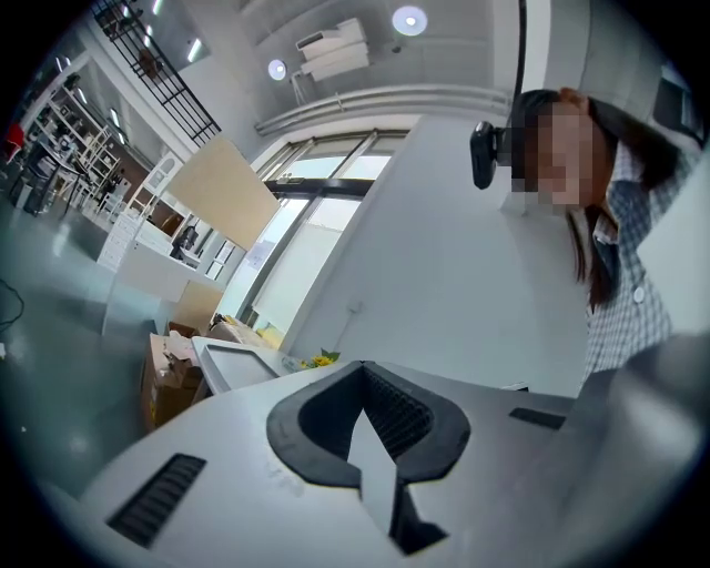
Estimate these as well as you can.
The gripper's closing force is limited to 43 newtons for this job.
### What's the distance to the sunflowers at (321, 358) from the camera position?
Looks like 0.74 m.

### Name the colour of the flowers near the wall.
The flowers are yellow.

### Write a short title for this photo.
Fisheye view of a bright workshop

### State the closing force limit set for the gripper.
The closing force limit is 43 newtons.

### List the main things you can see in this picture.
Person, windows, cardboard boxes, flowers, shelves, ceiling lights, black gripper part

